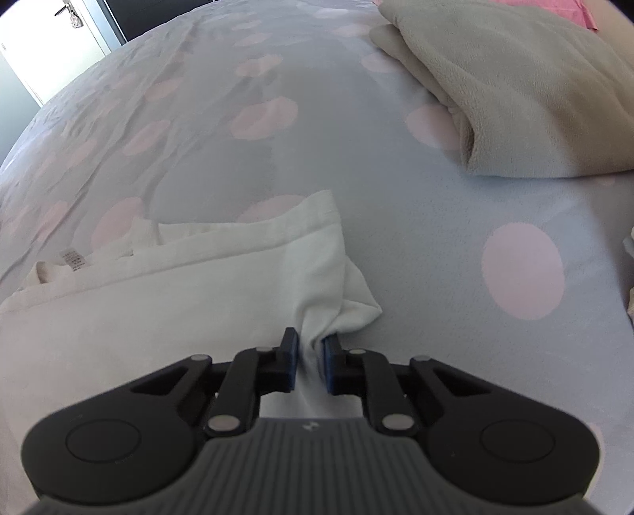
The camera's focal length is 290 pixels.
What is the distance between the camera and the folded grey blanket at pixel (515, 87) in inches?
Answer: About 6.6 inches
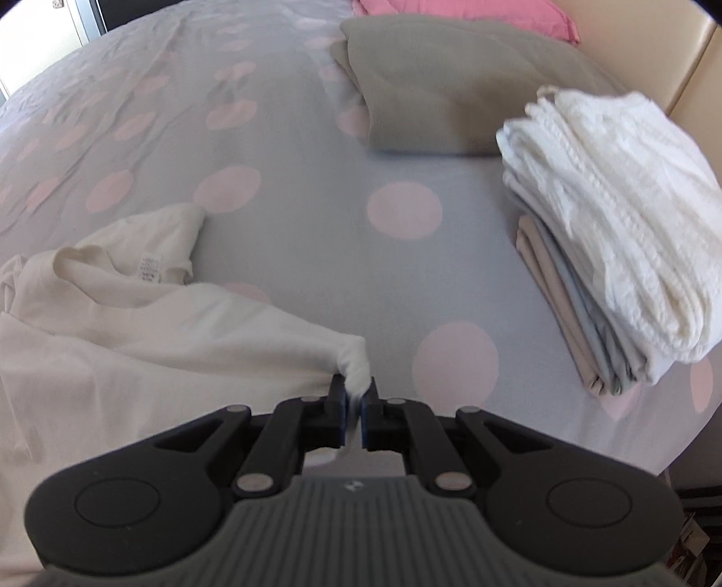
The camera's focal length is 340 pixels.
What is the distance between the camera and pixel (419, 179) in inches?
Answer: About 12.9 inches
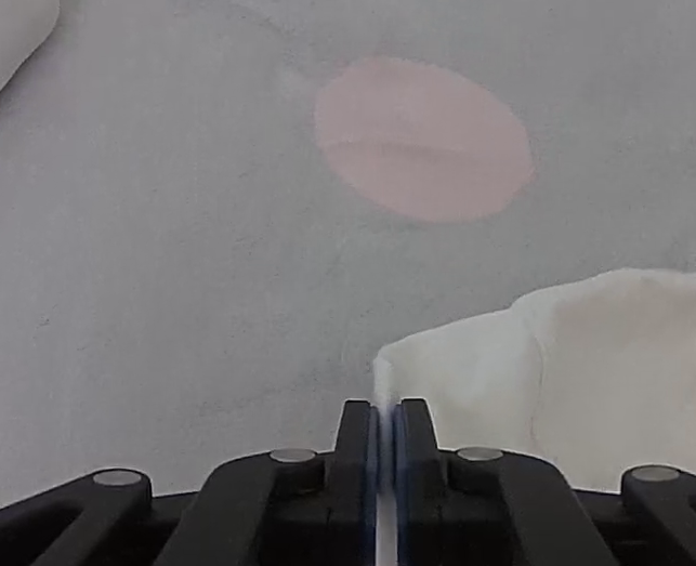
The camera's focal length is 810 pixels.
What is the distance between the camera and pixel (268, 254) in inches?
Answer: About 9.0 inches
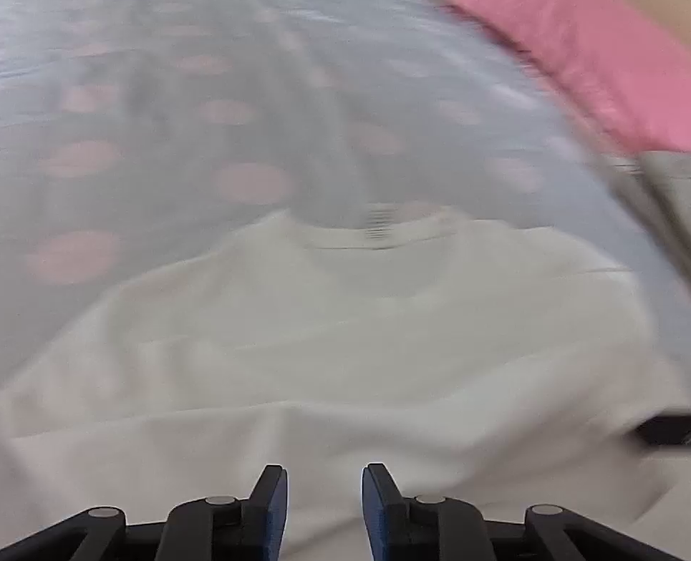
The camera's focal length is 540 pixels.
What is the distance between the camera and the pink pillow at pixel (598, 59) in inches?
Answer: About 33.4 inches
